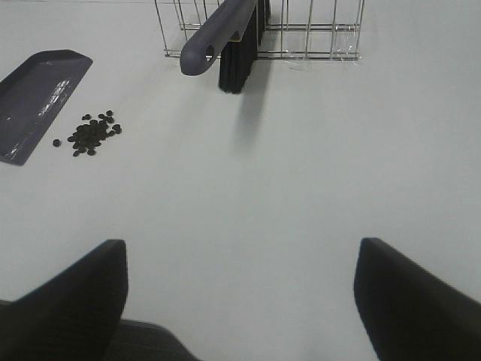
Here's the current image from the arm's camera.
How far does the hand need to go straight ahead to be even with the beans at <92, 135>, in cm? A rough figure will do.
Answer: Looks like 38 cm.
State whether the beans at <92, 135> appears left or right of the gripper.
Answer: The beans at <92, 135>? left.
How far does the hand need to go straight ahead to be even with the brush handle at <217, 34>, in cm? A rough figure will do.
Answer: 30 cm in the pointing direction.
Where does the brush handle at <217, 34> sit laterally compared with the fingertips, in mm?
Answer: Around 17 mm left.
